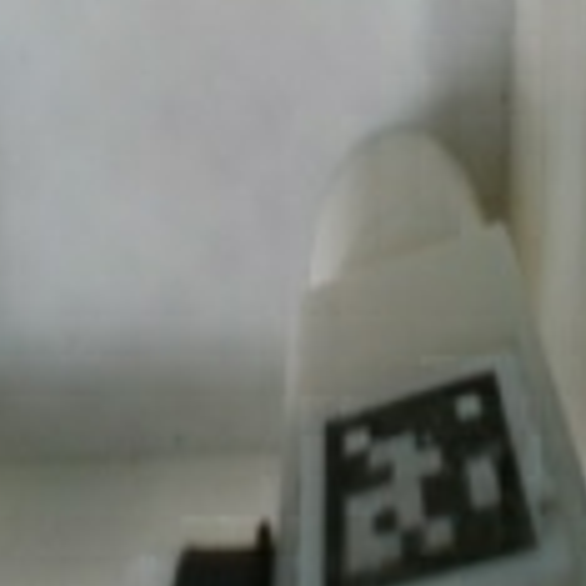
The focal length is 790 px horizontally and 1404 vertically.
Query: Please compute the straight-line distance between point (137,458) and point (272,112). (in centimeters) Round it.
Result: 4 centimeters
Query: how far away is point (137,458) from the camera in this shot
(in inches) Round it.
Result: 6 inches
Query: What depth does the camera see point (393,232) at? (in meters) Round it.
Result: 0.12 meters
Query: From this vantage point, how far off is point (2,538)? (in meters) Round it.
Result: 0.14 meters
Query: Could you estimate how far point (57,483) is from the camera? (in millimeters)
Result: 150 millimeters
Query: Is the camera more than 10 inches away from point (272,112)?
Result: no
